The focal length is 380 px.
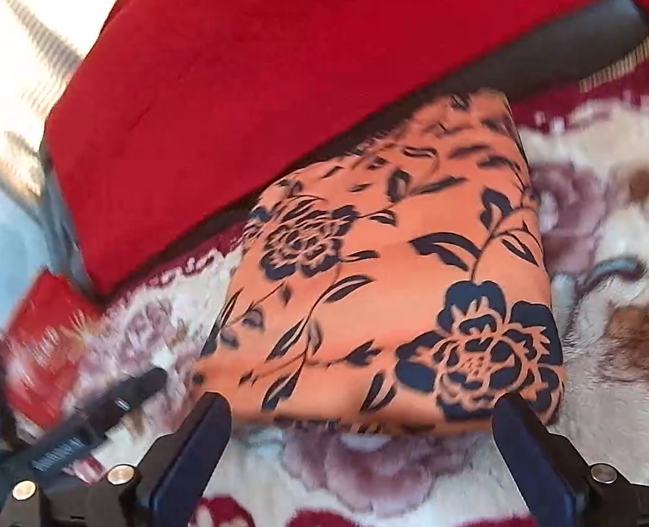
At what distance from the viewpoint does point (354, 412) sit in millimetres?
185

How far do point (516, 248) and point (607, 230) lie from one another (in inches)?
4.06

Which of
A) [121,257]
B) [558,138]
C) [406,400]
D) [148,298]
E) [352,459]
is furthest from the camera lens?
[121,257]

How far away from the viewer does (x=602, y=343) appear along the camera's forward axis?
0.17 m

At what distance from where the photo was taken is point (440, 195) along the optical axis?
0.23 m

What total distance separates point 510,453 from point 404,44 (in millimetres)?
481

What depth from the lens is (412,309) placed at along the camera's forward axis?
0.19 metres

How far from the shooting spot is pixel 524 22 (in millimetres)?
351

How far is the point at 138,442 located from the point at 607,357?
1.648ft

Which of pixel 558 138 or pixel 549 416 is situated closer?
pixel 549 416

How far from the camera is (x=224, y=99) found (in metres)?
0.57

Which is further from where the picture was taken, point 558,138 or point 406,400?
point 558,138

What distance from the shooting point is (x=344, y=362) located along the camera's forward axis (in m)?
0.20

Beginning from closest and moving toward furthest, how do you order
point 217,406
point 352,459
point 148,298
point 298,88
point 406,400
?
point 217,406
point 406,400
point 352,459
point 298,88
point 148,298

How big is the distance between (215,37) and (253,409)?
1.879 feet

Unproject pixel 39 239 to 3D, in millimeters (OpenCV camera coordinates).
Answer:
(-1145, -114, 1215)

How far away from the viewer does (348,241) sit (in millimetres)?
261

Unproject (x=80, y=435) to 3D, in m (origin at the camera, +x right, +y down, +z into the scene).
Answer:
(-0.146, 0.097, 0.174)

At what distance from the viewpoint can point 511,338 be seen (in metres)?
0.16

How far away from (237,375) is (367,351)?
10.4cm

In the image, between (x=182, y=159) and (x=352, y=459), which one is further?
(x=182, y=159)

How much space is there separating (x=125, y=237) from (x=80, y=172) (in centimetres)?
24.0

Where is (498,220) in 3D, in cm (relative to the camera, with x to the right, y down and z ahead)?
(9.4, -2.5, 19.2)
